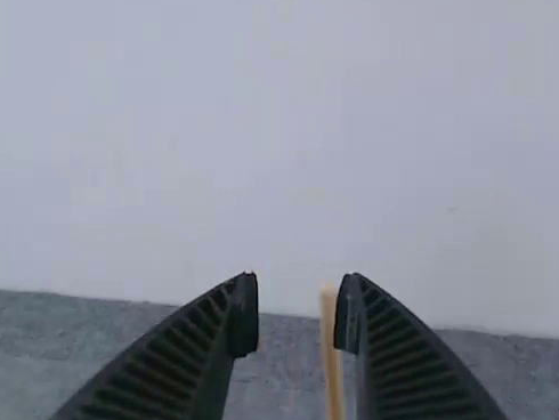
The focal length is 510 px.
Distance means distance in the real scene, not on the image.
What's the spatial distance between the spot at pixel (x=422, y=251) and the spot at pixel (x=350, y=211)? Round it.
0.08 metres
What's the spatial distance between the spot at pixel (x=557, y=116) and the spot at pixel (x=462, y=74)? Round it.
0.08 metres
What's the spatial distance between the spot at pixel (x=540, y=180) and the spot at pixel (x=437, y=248)? Round it.
0.10 metres
depth from camera for the spot at pixel (x=422, y=251)
Round it.
0.46 metres
is the spot at pixel (x=557, y=116) behind the spot at pixel (x=437, y=248) depth-wise
Return a boolean.
False
Give me the range from the camera to the spot at pixel (x=462, y=74). Round it.
0.38 metres
